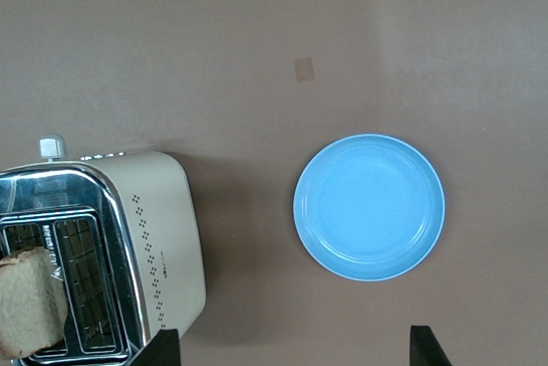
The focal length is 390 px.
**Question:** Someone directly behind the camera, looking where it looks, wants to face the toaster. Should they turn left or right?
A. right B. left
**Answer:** B.

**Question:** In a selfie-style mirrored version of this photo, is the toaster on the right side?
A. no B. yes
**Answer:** B.

